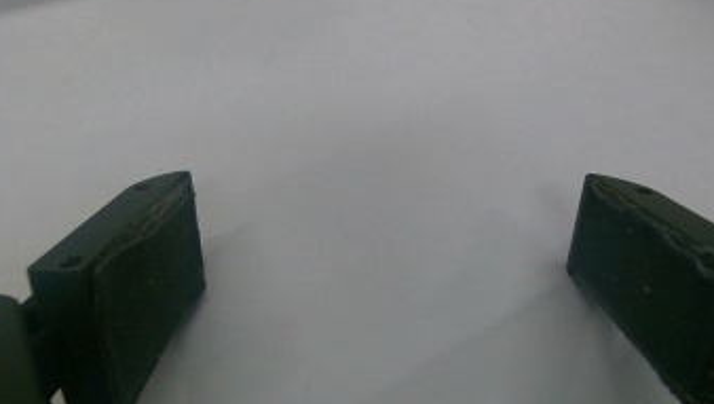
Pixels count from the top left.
I'm trying to tell which is farther from the camera, the spot at pixel <588, 339> or the spot at pixel <284, 17>. Answer: The spot at pixel <284, 17>.
So how far is the spot at pixel <1, 30> from the spot at pixel <267, 117>? Answer: Approx. 9.9 cm.
How far is the spot at pixel <267, 117> from where the picture was taken? Answer: Approx. 13.0 cm.
camera to the spot at pixel <417, 400> distance pls Answer: Approx. 9.0 cm.
How far is the spot at pixel <1, 30> from where the picture was taken? Answer: Approx. 15.0 cm.
Checking: how far is the spot at pixel <406, 307> from my camera right now? Answer: Approx. 10.0 cm.
